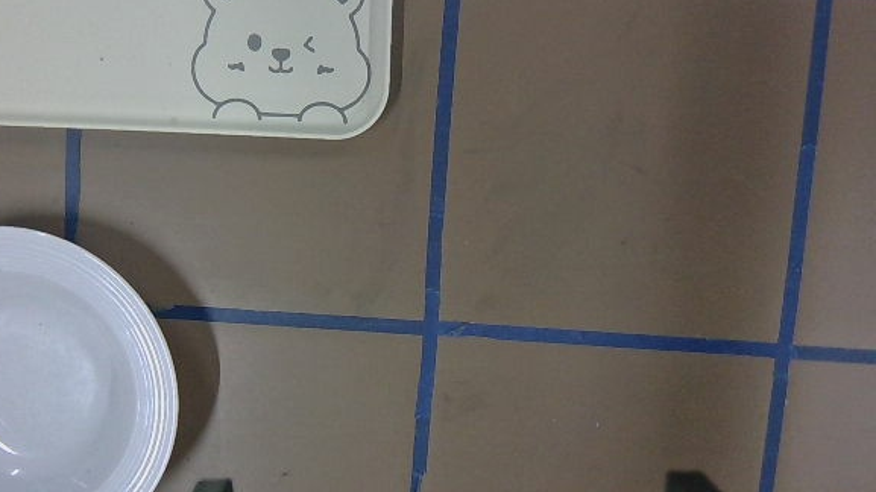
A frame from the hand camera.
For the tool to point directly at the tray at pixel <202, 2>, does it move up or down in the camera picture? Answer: up
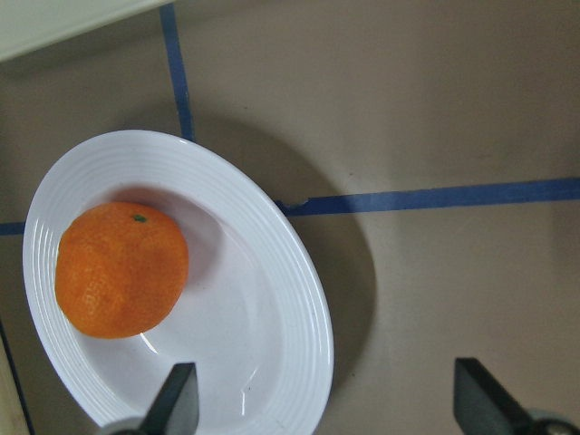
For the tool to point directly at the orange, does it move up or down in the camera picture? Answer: up
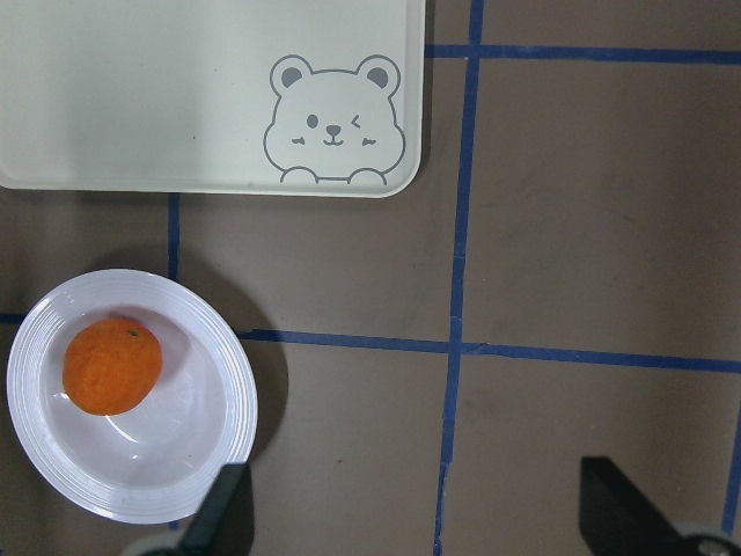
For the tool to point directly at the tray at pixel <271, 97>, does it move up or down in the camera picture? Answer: up
